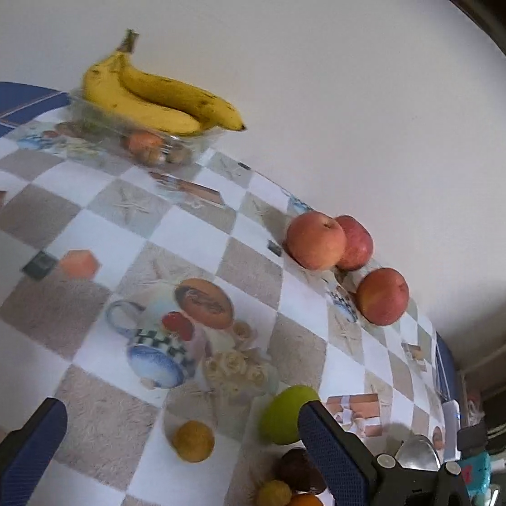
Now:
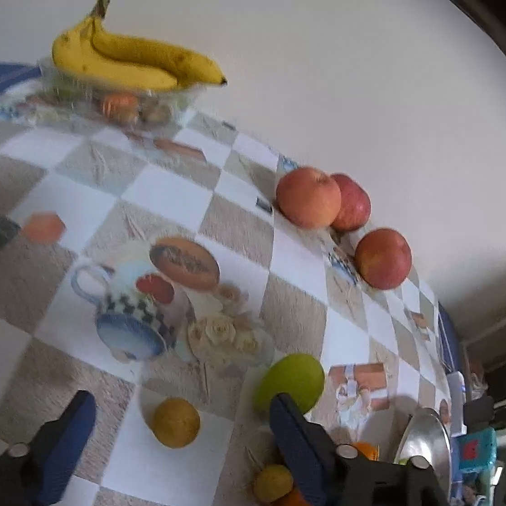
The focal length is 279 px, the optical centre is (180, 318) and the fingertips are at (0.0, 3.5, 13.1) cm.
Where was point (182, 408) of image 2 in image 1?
[199, 429]
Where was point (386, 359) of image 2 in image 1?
[381, 390]
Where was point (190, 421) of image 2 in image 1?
[205, 440]
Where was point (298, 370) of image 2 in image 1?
[299, 399]
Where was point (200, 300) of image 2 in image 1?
[216, 336]
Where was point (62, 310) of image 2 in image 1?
[98, 341]
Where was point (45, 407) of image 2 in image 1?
[81, 425]
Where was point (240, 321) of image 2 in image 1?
[250, 356]
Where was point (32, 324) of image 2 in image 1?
[70, 351]
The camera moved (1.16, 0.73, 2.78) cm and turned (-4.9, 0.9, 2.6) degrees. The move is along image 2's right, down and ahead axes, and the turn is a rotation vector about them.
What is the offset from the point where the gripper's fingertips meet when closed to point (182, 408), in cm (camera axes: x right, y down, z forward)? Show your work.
In image 1: (199, 429)
Lens distortion: too large to triangulate
Depth ≈ 13.7 cm
Right of the camera ≈ 0.1 cm
Down from the camera ≈ 4.6 cm
From the fingertips = (right, down, depth) - fingertips = (0.1, 4.6, 13.7) - (0.0, 3.5, 13.1) = (0.1, 1.1, 0.6) cm
Between the fingers? maybe
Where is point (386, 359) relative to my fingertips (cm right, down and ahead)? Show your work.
In image 1: (381, 390)
Lens distortion: too large to triangulate
Depth ≈ 23.8 cm
Right of the camera ≈ 22.3 cm
Down from the camera ≈ 4.4 cm
From the fingertips = (right, down, depth) - fingertips = (22.3, 4.4, 23.8) - (0.0, 3.5, 13.1) = (22.3, 0.9, 10.7) cm
Between the fingers? no
